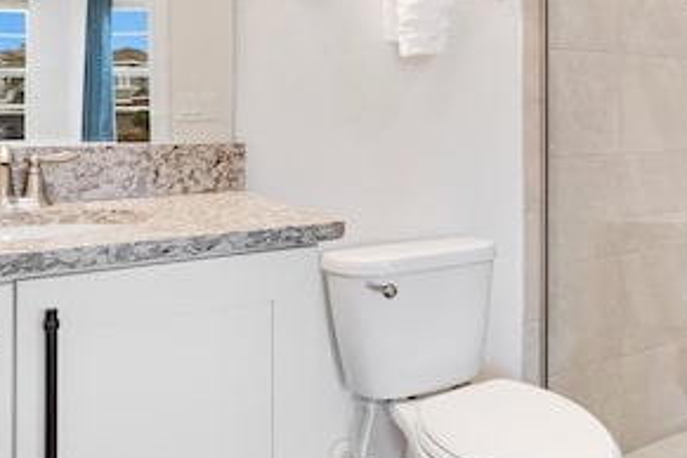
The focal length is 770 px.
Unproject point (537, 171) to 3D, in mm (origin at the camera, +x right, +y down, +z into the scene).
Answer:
(553, -163, 2139)

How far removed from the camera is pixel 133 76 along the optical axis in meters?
1.68

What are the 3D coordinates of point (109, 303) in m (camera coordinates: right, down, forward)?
(-0.32, 0.10, 1.19)

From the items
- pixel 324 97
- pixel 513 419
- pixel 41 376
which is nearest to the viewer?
pixel 41 376

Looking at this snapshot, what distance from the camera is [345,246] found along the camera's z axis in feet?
6.21

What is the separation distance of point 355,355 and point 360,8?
2.67ft

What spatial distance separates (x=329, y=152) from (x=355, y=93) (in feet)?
0.52

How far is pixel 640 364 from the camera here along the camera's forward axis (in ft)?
6.73

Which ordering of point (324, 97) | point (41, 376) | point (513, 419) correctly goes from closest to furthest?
point (41, 376)
point (513, 419)
point (324, 97)

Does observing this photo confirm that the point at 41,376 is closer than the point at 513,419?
Yes

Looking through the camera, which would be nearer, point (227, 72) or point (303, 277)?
point (303, 277)

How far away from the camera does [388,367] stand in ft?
5.80

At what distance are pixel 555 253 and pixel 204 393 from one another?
4.00ft

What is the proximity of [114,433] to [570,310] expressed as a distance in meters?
1.34

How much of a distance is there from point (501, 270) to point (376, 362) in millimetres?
553

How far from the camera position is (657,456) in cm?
201

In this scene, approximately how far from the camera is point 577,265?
2.12 meters

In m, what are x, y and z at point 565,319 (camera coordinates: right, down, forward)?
(0.63, 0.26, 2.17)

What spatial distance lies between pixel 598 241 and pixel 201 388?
123 centimetres

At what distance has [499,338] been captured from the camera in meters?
2.15

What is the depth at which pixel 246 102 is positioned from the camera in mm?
1753

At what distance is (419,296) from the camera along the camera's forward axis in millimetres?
1760

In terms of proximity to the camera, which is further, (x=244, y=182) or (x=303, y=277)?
(x=244, y=182)
